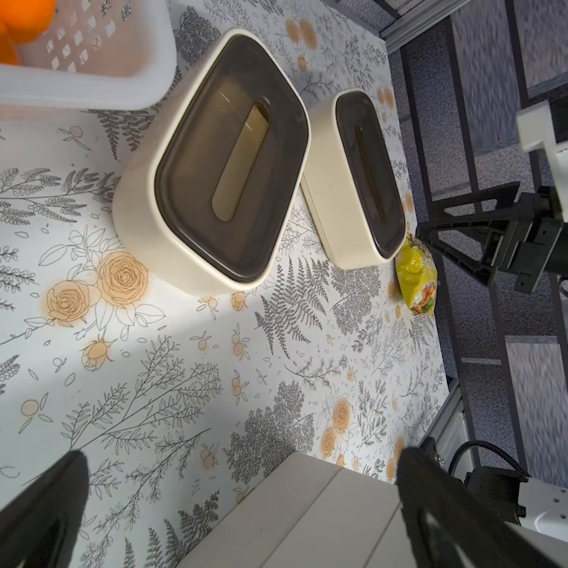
Please report the distance between the lens and the grey lid @ <232, 160>.
[A] 16.3in [B] 9.7in
B
From the wrist cam's point of view, where is the grey lid @ <232, 160> relative to the gripper's aim, horizontally and vertically?
[A] 0.2in to the left, 2.2in down [B] 0.2in to the left, 2.2in up
B
